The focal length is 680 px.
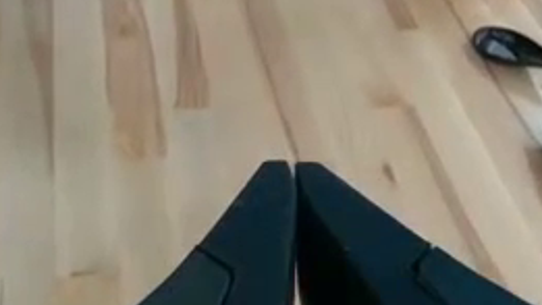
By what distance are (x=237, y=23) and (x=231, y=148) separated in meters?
0.155

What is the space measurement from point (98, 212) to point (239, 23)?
9.65 inches

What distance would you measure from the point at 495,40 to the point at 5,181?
1.524 feet

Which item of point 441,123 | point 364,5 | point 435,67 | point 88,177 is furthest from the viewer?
point 364,5

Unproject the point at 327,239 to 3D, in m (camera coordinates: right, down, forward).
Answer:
(0.007, 0.010, 0.083)

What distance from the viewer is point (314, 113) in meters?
0.581

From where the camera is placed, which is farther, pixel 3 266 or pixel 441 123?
pixel 441 123

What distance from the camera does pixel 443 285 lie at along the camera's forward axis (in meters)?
0.068

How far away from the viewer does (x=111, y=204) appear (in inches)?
19.64

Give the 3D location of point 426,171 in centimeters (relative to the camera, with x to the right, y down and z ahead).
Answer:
(12.6, 1.4, 55.7)

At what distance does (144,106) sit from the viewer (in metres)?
0.562

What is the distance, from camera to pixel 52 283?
17.92 inches

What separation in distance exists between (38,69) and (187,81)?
5.13 inches

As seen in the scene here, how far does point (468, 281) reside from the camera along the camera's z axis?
70mm

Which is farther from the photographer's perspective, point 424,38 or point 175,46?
point 424,38

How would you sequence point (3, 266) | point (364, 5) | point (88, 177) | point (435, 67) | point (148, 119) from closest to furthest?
point (3, 266) < point (88, 177) < point (148, 119) < point (435, 67) < point (364, 5)

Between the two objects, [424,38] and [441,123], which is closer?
[441,123]

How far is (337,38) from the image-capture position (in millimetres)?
645

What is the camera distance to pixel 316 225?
8.7cm

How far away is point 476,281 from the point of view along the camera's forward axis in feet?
0.230

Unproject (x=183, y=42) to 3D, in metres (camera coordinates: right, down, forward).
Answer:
(-0.081, -0.103, 0.618)

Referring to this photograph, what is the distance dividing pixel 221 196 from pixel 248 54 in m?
0.160

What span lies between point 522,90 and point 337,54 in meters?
0.174
